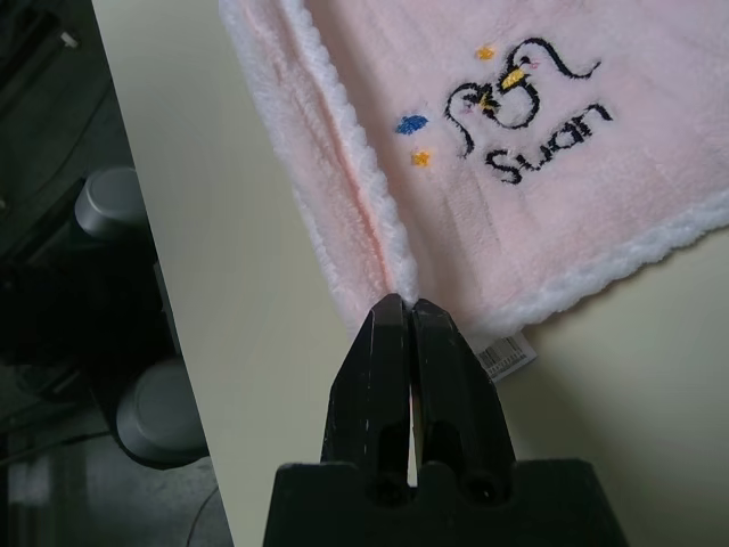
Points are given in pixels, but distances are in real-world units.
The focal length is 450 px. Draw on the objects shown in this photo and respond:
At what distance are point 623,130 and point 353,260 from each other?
0.314 feet

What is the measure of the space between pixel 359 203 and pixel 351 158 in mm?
17

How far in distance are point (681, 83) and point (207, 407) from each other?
220 millimetres

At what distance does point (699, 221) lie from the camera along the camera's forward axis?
124 mm

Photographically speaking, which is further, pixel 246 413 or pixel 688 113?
pixel 246 413

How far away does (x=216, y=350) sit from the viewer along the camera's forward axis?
20.8 cm

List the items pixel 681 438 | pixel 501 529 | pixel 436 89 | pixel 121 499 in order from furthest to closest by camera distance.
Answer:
pixel 121 499 → pixel 436 89 → pixel 681 438 → pixel 501 529

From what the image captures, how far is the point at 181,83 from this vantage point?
258mm

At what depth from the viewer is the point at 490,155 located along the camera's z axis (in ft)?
0.491

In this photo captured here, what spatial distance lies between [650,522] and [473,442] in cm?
9.1

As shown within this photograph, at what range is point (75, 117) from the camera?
1.647 metres

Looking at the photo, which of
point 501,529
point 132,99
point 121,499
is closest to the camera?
point 501,529

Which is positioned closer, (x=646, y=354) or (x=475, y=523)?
(x=475, y=523)

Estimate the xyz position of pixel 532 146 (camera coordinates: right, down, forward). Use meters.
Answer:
(0.057, -0.042, 0.145)

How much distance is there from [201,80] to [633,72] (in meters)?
0.212

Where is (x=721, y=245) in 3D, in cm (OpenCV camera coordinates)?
(10.6, -0.9, 12.9)

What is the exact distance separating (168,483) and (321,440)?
1234 millimetres

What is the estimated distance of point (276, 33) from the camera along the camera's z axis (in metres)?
0.172

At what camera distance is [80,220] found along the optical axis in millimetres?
481

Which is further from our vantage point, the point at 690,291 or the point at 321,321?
the point at 321,321

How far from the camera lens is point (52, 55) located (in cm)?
180.9

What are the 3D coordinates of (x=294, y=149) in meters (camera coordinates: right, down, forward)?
(-0.022, -0.045, 0.160)

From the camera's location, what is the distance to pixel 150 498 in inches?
47.89
